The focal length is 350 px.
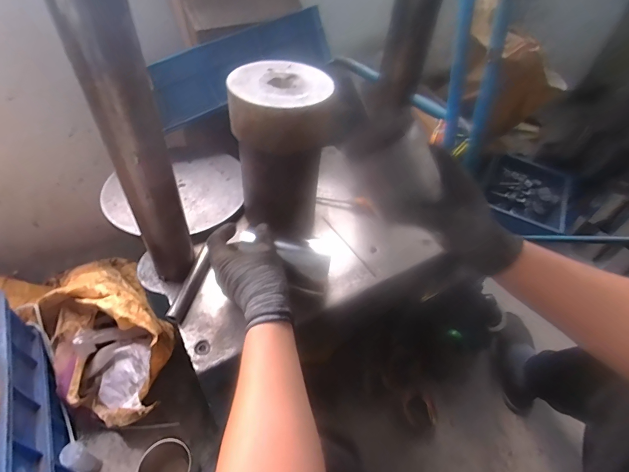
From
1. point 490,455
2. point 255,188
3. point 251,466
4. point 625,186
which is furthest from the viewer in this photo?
point 625,186

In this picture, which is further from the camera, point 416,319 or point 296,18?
point 416,319

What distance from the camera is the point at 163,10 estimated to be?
82.6cm

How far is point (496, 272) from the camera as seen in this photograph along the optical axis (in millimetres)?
391

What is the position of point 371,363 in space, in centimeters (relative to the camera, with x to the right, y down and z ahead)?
(13.5, 30.3, 82.9)

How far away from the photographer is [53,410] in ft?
2.41

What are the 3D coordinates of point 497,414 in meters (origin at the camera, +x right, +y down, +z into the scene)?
(0.455, 0.443, 0.868)

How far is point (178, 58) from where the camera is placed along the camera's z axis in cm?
65.8

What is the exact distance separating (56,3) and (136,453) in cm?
82.7

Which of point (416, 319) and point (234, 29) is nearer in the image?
point (234, 29)

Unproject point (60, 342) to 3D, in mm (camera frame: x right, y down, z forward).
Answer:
(-544, 227, 748)

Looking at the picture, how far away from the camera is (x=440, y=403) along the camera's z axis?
0.85m

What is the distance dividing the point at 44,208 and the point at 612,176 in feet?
5.75

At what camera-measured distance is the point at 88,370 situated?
777mm

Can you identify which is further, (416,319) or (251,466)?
(416,319)

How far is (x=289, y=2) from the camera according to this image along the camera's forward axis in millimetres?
753

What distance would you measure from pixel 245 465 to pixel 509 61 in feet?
4.03

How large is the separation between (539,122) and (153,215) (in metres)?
1.46

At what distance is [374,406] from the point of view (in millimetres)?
809

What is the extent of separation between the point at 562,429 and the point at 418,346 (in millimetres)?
423

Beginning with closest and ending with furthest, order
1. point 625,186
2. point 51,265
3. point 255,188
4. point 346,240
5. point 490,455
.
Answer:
1. point 255,188
2. point 346,240
3. point 490,455
4. point 51,265
5. point 625,186

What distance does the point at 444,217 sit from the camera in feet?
1.23

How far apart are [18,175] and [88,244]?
260mm
